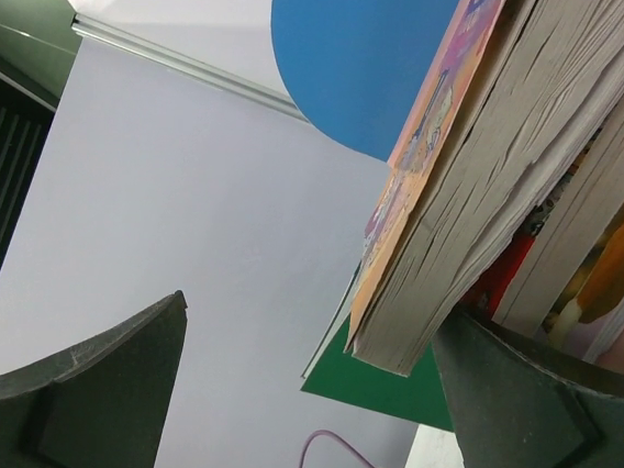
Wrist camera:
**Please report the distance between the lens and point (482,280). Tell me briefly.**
About 134 mm from the camera.

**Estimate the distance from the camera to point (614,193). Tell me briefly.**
About 113 mm from the camera.

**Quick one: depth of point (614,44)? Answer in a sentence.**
It's about 91 mm away.

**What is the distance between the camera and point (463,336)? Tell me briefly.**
Looks like 117 mm.

